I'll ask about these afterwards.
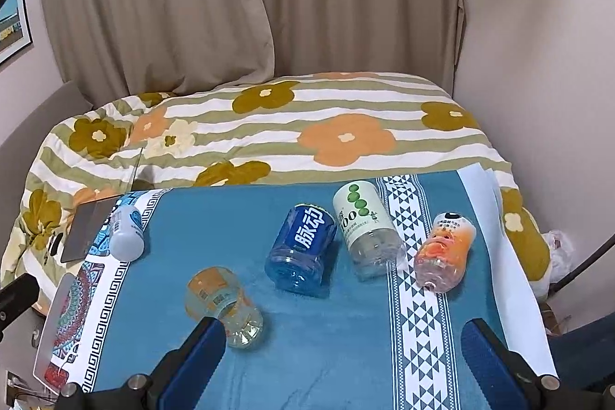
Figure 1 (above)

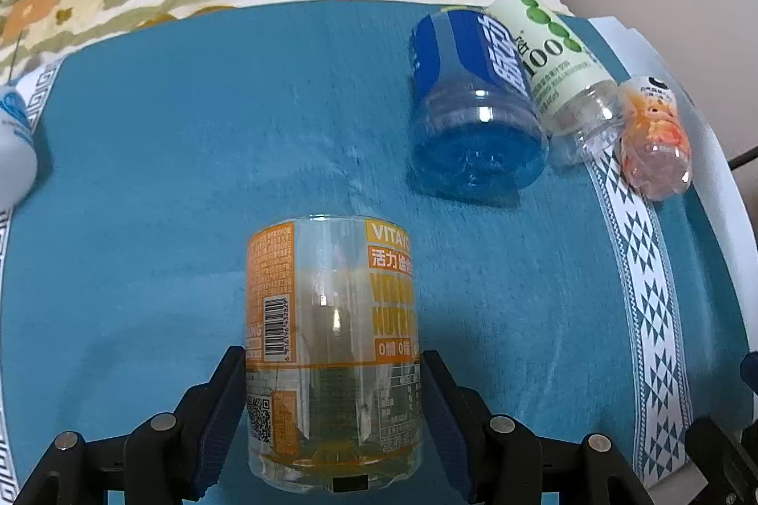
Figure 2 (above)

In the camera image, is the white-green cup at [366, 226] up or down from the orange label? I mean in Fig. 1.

Up

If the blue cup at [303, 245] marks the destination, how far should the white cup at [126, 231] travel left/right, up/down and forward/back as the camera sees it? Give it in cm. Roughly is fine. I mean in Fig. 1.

Right by 27 centimeters / down by 2 centimeters / back by 3 centimeters

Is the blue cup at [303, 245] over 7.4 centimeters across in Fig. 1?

No

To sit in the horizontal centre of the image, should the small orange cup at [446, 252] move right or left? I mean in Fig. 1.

Left

